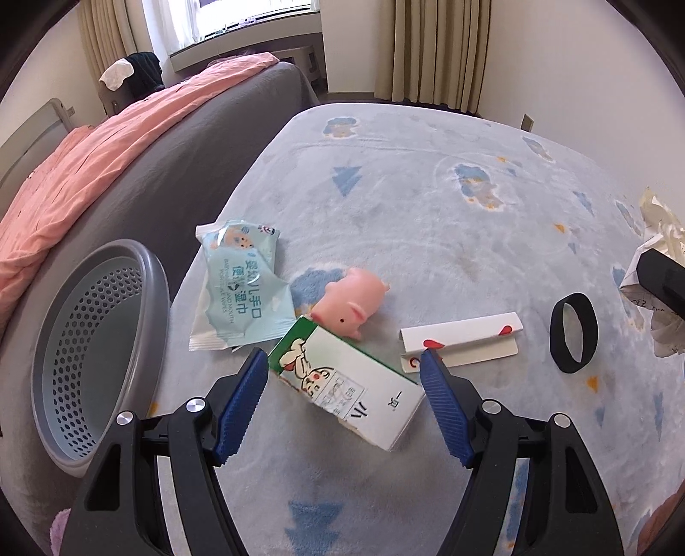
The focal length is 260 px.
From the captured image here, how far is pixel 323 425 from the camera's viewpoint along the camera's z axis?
13.9cm

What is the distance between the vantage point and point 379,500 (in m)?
0.11

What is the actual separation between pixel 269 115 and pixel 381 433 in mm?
845

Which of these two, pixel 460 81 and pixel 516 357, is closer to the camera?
pixel 516 357

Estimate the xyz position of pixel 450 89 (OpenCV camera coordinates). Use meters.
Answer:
(0.686, -1.312, 1.226)

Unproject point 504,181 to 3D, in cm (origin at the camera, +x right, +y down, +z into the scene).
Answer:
(19.2, -13.3, 25.4)

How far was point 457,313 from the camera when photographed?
0.566 ft

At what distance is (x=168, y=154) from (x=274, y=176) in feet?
0.99

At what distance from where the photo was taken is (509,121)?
0.94 meters

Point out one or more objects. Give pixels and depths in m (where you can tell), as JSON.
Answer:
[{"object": "pink quilt", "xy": [86, 170]}, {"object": "green-and-white carton", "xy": [346, 380], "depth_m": 0.126}, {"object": "pale blue carpet", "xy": [428, 223], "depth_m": 0.219}, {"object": "pink toy pig", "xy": [351, 299], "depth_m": 0.147}, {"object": "folded playing card", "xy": [463, 337], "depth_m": 0.147}, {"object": "black band", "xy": [574, 337]}]

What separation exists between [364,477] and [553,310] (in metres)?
0.19

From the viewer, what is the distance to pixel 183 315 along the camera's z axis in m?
0.18

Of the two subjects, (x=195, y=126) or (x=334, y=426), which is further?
(x=195, y=126)

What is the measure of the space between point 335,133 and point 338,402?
0.34 meters

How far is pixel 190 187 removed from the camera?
427mm

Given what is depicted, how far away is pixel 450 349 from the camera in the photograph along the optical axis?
0.490 ft

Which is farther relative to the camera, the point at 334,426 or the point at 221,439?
the point at 334,426

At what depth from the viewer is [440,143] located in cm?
30.1
